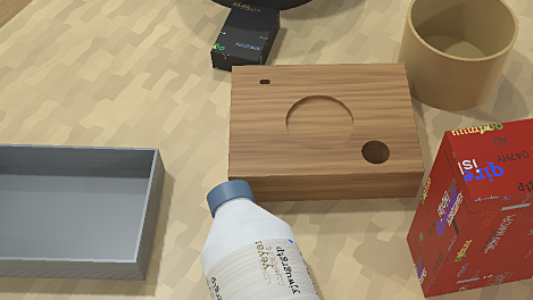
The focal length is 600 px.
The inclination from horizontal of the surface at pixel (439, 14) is 90 degrees.
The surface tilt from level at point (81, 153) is 89 degrees.
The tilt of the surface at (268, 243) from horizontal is 20 degrees.
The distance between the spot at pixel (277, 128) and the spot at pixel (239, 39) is 11.0 centimeters.
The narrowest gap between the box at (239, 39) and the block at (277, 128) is 1.7 centimeters.
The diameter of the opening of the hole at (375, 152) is 2.0 centimeters.
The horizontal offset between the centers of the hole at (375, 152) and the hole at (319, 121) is 4.7 centimeters.
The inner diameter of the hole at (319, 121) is 4.9 centimeters.
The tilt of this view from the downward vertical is 34 degrees.
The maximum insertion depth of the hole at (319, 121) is 0.4 centimeters.
